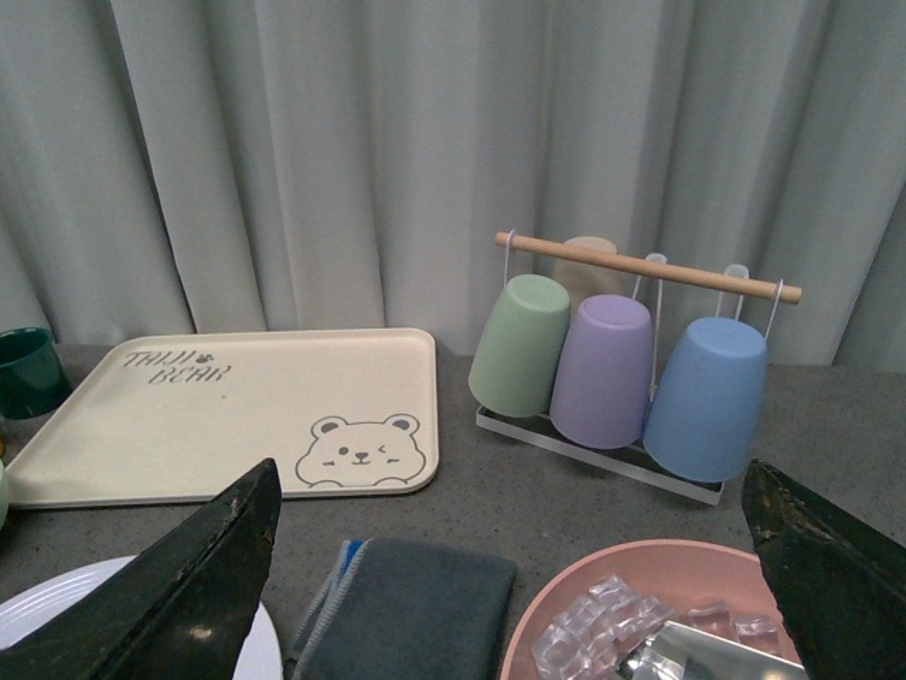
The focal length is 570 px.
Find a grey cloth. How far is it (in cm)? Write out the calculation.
Pixel: (404, 609)
Opposite edges: (309, 609), (504, 609)
Apparent size = 504 - 309 = 195 px
Actual size ~ 13.0 cm
Distance = focal length * actual size / apparent size = 570 * 13.0 / 195 = 38.0 cm
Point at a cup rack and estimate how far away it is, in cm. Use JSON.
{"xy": [630, 461], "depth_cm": 48.2}
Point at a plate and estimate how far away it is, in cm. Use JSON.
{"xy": [33, 608], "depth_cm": 36.4}
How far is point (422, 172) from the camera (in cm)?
58.3
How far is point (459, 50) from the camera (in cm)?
51.2
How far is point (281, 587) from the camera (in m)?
0.400
